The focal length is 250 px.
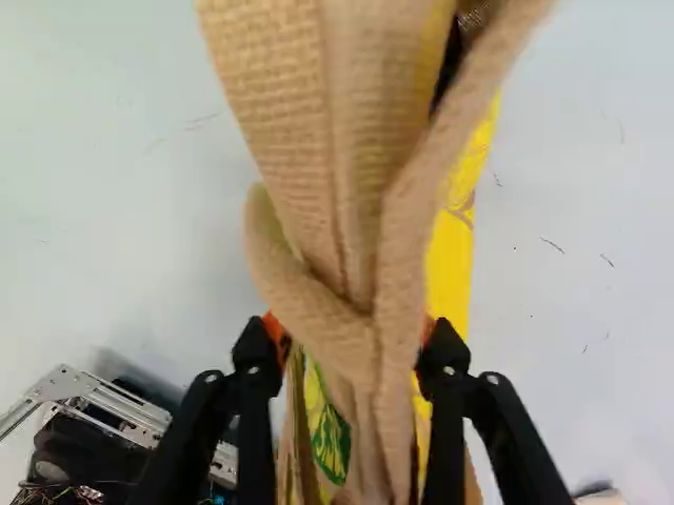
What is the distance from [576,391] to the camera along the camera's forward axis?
17.29 inches

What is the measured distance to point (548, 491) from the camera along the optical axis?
0.250 ft

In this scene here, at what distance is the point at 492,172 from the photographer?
0.974 feet

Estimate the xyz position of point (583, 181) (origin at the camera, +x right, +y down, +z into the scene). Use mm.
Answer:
(284, -98, 297)

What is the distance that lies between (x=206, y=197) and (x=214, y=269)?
4.07 inches

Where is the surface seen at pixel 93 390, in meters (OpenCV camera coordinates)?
(-0.390, 0.197, 0.374)

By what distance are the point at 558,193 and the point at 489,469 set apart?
1.938 ft

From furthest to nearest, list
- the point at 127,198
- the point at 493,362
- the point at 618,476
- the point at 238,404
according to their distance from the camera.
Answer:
the point at 618,476 > the point at 493,362 > the point at 127,198 > the point at 238,404

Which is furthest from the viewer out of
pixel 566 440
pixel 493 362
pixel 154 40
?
pixel 566 440

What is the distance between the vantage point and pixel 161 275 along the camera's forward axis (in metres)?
0.367

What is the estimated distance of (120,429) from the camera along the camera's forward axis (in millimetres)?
374

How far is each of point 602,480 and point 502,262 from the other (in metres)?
0.684

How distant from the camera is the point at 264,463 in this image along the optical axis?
86mm

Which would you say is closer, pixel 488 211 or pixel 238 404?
pixel 238 404

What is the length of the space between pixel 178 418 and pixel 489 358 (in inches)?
17.43

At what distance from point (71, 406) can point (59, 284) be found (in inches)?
7.27

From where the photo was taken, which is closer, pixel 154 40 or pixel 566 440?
pixel 154 40

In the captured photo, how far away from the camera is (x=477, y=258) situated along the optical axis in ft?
1.120

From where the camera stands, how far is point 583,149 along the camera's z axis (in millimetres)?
284

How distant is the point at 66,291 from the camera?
38.5cm

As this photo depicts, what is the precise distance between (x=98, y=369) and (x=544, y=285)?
0.761 metres

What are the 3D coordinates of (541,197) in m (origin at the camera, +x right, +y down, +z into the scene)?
(0.238, -0.081, 0.307)

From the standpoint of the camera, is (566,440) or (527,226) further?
(566,440)
